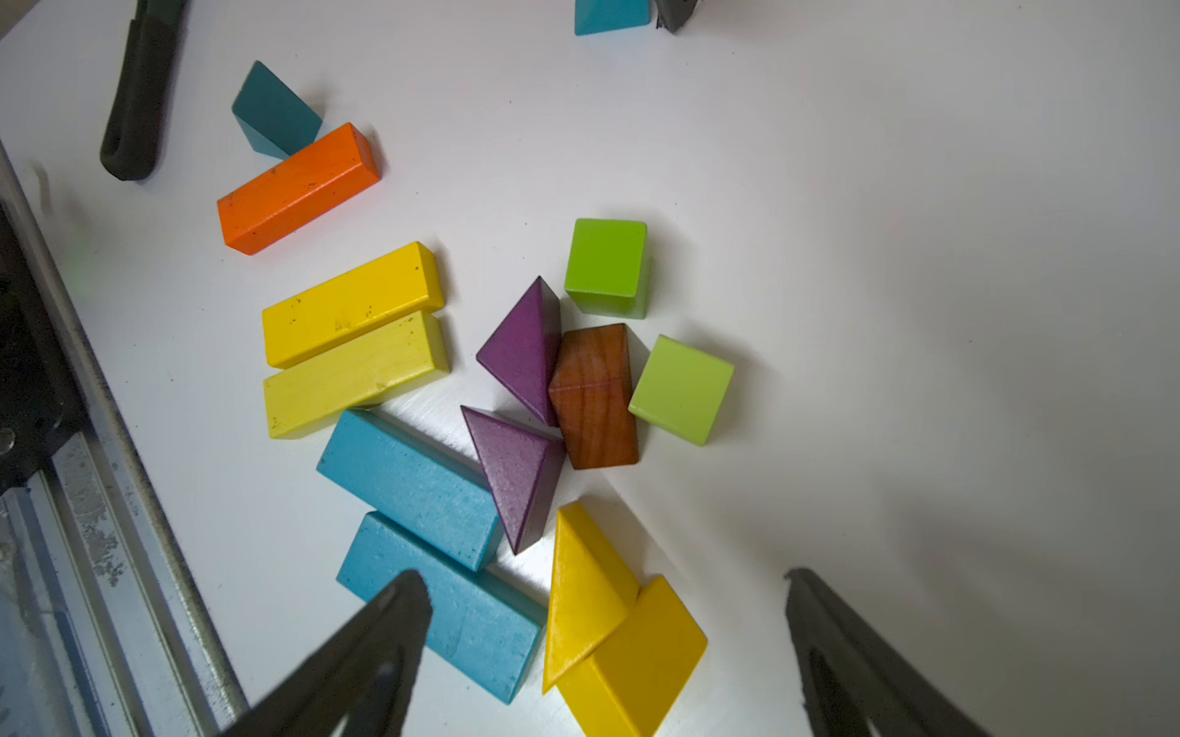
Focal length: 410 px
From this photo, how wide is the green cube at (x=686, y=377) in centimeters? 3.0
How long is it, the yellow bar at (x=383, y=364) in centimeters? 9.3
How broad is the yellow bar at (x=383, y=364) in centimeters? 3.1
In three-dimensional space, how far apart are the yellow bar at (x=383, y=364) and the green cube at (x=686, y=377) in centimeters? 13.9
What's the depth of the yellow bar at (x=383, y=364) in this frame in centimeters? 19.4
